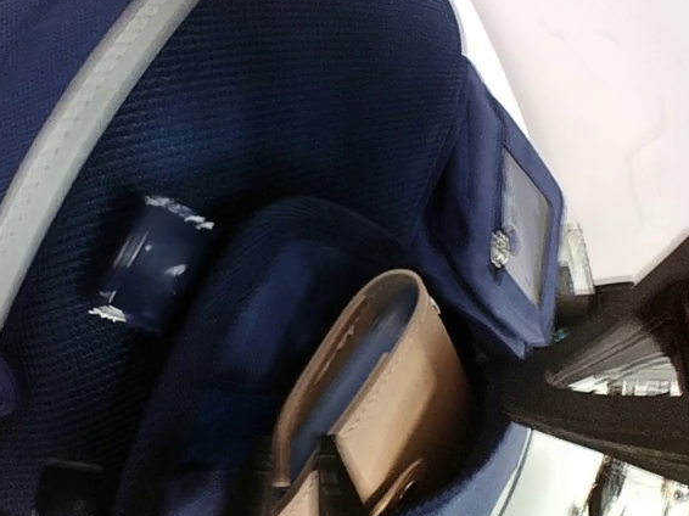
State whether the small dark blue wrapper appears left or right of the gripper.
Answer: Left
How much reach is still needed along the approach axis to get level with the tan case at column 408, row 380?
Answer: Around 1.8 centimeters
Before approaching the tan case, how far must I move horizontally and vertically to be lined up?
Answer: Right: 3.0 centimeters / up: 0.5 centimeters
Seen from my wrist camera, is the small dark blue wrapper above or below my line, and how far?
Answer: Up: 4.4 centimeters
